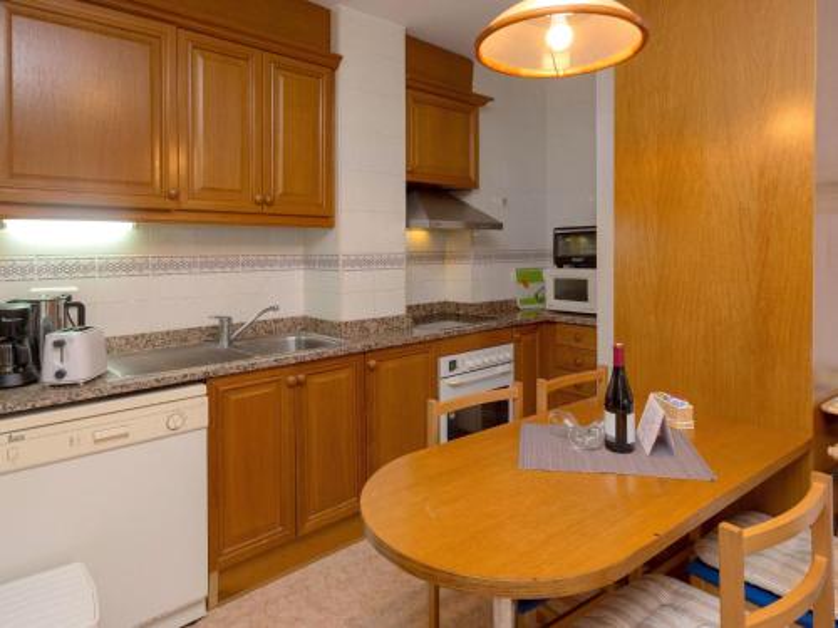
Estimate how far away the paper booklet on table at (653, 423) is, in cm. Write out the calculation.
Opposite edges: (654, 392), (649, 455)
Actual span ≈ 16.1 cm
Span in the image = √((654 − 649)² + (455 − 392)²) = 63 px
Focal length ≈ 560 px
Distance from the camera = focal length × actual span ÷ span in the image = 560 × 16.1 ÷ 63 = 143.1 cm
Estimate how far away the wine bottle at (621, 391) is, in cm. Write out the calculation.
Opposite edges: (616, 342), (621, 452)
Actual span ≈ 28.4 cm
Span in the image = √((621 − 616)² + (452 − 342)²) = 110 px
Distance from the camera = focal length × actual span ÷ span in the image = 560 × 28.4 ÷ 110 = 144.6 cm
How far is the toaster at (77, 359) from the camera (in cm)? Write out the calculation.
Opposite edges: (41, 356), (107, 356)
Actual span ≈ 20.8 cm
Span in the image = 107 − 41 = 66 px
Distance from the camera = focal length × actual span ÷ span in the image = 560 × 20.8 ÷ 66 = 176.5 cm
